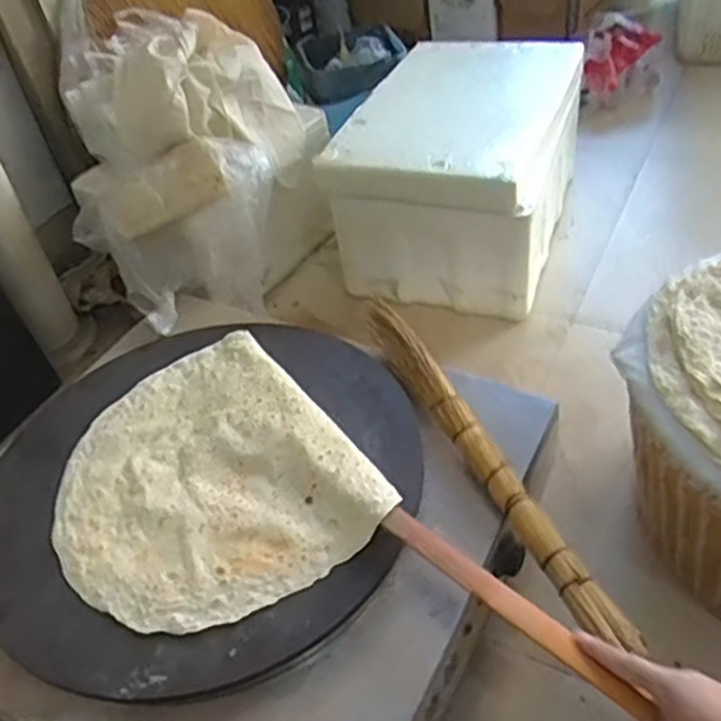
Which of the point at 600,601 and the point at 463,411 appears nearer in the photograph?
the point at 600,601

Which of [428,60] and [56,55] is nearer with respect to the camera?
[56,55]

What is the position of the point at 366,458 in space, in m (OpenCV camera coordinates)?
(0.008, 0.112, 0.848)

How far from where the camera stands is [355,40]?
6.139 ft

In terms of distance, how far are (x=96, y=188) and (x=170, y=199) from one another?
0.20 metres

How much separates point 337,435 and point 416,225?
1.692ft

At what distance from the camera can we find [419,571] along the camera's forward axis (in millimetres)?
798

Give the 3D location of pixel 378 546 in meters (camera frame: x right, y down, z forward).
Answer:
(0.019, 0.191, 0.765)

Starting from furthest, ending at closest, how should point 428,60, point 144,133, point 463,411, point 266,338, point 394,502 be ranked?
1. point 428,60
2. point 144,133
3. point 266,338
4. point 463,411
5. point 394,502

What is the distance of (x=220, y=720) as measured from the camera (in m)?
0.70

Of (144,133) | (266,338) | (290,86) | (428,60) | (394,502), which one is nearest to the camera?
(394,502)

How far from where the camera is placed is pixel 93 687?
2.319ft

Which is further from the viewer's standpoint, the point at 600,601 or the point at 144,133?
the point at 144,133

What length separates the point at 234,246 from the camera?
123.9 cm

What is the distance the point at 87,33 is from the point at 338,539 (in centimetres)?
101.8

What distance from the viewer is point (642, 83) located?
1.99 metres

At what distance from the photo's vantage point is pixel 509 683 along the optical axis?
856 millimetres

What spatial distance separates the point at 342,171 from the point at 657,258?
647 millimetres

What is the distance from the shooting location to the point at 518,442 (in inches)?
38.04

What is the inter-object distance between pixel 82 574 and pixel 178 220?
0.61 meters

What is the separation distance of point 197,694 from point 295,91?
170.3cm

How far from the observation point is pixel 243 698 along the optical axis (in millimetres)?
710

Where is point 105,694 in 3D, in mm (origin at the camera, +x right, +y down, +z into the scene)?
(-236, 310, 700)
